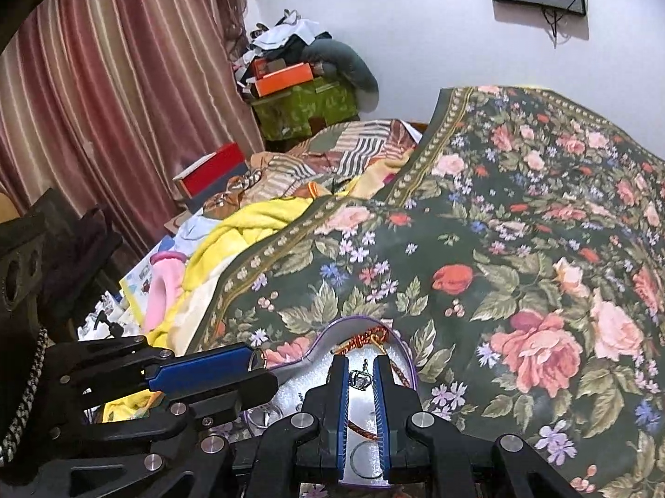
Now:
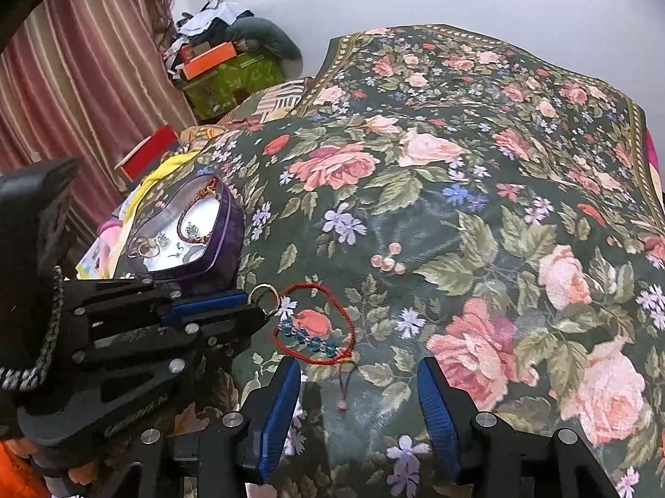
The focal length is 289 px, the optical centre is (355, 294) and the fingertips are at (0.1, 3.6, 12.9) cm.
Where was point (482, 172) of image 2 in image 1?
[653, 368]
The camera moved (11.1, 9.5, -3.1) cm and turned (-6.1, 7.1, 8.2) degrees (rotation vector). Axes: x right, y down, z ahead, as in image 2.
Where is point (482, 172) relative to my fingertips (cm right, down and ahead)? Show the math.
Match in image 1: (653, 368)
Lens distortion: too large to triangulate
Depth ~ 17.2 cm
Right of the camera ~ 8.7 cm
Down from the camera ~ -8.4 cm
From the fingertips = (right, down, depth) - fingertips = (8.7, -8.4, 17.2) - (0.1, 3.6, 12.9) = (8.6, -12.0, 4.3) cm
Would the fingertips close on that exact spot? no
